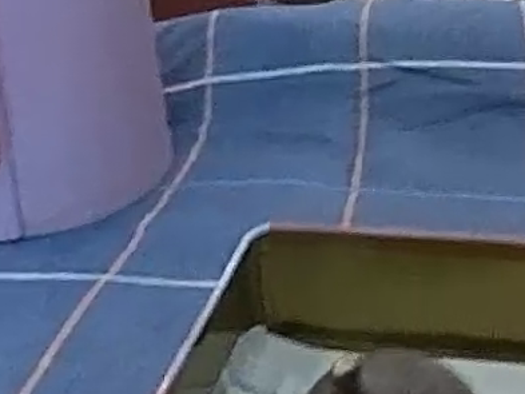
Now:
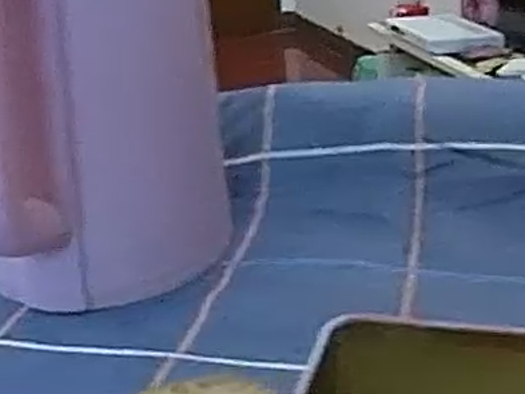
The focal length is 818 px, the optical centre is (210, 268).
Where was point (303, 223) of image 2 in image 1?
[246, 146]
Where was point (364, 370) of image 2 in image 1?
[292, 283]
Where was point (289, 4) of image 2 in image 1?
out of view
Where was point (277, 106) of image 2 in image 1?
[219, 30]
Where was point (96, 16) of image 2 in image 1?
out of view
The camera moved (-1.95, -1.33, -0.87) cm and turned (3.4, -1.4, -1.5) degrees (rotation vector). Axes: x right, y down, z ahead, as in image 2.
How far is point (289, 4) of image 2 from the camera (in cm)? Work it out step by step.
Same point in image 1: out of view, so can't triangulate
Depth by eye ≈ 429.9 cm
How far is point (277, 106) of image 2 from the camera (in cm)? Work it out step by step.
Same point in image 1: (219, 30)
Lens distortion: too large to triangulate
Depth by eye ≈ 46.9 cm
